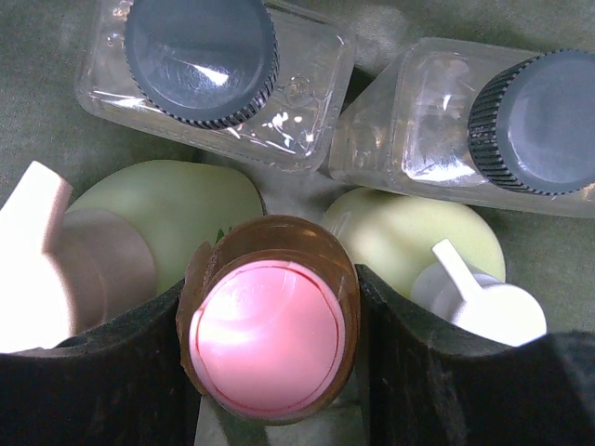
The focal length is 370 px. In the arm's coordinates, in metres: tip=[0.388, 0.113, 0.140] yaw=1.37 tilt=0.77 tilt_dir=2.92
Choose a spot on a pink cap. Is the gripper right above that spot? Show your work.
Pink cap: at (268, 321)
Spot straight below the gripper: (282, 269)
Offset right in the image: about -0.003 m
Offset up in the image: about 0.005 m, after correcting for the viewing angle (in raw pixels, the point is below the landing spot)
Image right, in the arm's axes = (cos(yaw), sin(yaw)) = (cos(1.37), sin(1.37)) = (0.199, 0.980)
Image up, in the arm's axes = (-sin(yaw), cos(yaw)) = (-0.980, 0.199)
Move = offset right * image right + offset up * image up = -0.003 * (0.199, 0.980) + 0.005 * (-0.980, 0.199) = (-0.005, -0.002) m
New position = tip + move = (0.388, 0.113) + (-0.005, -0.002) = (0.383, 0.111) m
Length of the move = sqrt((-0.005)^2 + (-0.002)^2) = 0.005 m
Lined up (within 0.02 m)? 0.005 < 0.02, so yes
